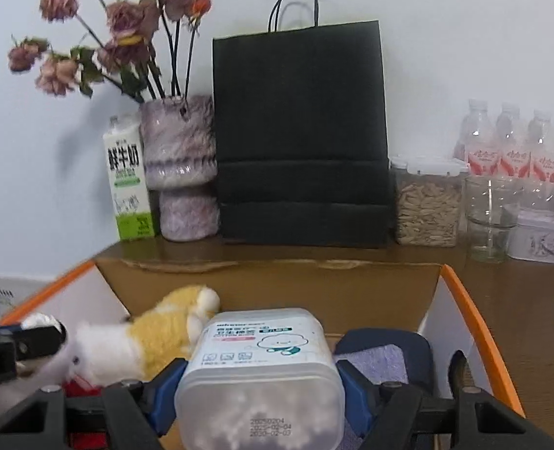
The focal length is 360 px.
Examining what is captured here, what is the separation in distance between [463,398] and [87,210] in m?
0.861

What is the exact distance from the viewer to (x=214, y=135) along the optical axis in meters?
0.578

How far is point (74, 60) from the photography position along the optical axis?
472mm

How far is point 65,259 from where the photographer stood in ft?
2.766

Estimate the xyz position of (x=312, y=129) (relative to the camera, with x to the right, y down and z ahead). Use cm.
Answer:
(5.0, -13.5, 49.9)

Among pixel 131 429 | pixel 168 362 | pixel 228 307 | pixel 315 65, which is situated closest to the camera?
pixel 131 429

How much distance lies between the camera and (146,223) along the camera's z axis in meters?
0.632

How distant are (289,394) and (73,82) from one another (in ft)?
1.890

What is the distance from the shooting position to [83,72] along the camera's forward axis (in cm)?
49.8

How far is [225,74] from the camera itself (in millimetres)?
512

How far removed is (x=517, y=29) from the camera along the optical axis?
45.8 cm

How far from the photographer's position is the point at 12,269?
92.3cm

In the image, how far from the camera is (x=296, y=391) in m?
0.099

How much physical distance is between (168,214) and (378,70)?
1.314ft

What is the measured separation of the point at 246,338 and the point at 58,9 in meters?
0.613

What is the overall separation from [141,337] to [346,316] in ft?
0.549

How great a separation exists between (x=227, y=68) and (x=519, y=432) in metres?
0.547

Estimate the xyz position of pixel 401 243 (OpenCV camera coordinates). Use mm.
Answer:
(185, 23, 518)

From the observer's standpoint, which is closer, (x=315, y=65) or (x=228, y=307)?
(x=228, y=307)

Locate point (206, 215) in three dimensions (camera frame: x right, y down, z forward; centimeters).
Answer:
(-11.7, -1.8, 60.2)

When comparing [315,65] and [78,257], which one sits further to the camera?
[78,257]

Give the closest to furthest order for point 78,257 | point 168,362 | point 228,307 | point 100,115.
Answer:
point 168,362 → point 228,307 → point 100,115 → point 78,257

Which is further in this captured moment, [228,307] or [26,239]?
[26,239]
